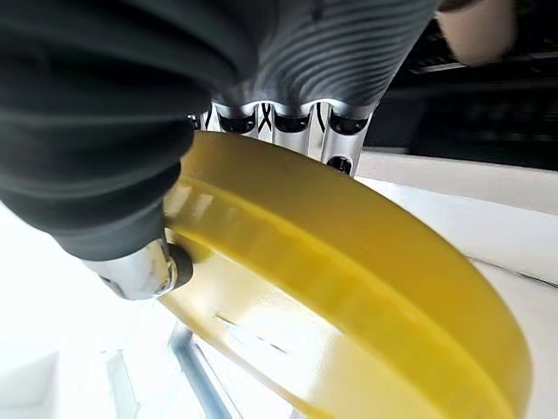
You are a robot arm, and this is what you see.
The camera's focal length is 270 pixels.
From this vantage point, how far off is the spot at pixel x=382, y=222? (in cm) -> 8.9 cm, roughly.
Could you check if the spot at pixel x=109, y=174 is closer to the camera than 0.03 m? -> No.
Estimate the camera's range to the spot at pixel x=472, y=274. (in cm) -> It's roughly 9.2 cm from the lens.
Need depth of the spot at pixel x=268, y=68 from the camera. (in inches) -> About 2.9 in.
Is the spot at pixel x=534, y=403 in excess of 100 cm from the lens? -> No.
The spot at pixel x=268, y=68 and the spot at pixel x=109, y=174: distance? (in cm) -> It comes to 5.0 cm.
